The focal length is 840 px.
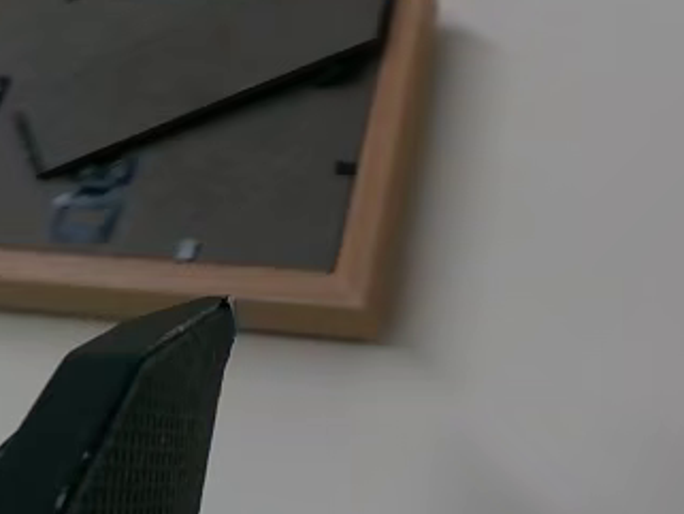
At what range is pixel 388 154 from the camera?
0.211m

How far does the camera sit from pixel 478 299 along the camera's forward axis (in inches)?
8.47

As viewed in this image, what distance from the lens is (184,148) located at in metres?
0.229

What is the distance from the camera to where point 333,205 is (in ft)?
0.683

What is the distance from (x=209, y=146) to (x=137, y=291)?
43 millimetres

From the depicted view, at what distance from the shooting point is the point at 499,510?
18.3cm

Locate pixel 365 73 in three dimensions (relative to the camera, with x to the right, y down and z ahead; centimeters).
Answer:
(0.7, -4.9, 22.5)

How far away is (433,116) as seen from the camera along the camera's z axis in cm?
24.3

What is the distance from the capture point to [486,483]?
0.618 feet

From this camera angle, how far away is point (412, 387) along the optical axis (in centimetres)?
20.8

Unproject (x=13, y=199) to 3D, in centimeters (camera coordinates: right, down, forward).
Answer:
(-8.7, -1.6, 23.6)

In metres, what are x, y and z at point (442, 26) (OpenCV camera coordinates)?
(0.031, -0.071, 0.257)

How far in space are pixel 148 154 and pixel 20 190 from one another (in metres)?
0.036

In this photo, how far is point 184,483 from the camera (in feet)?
0.280
